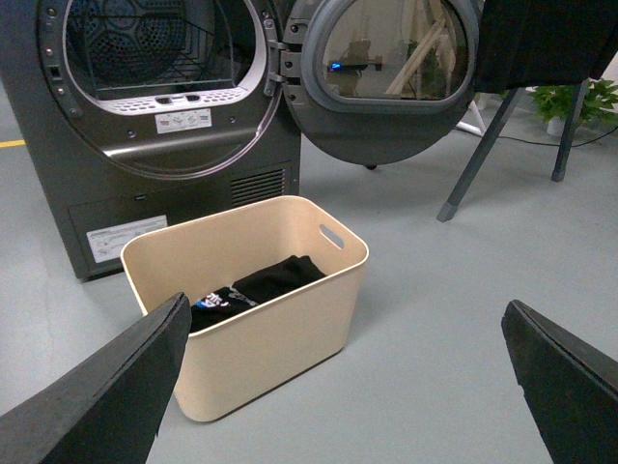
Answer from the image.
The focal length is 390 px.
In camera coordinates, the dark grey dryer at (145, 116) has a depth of 81.9 centimetres.
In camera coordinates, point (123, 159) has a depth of 82.0 centimetres.
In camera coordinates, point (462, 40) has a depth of 104.5 centimetres.
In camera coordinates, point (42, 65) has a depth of 68.6 centimetres.
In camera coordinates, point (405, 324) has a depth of 85.2 centimetres.
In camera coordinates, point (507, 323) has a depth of 10.0 centimetres.
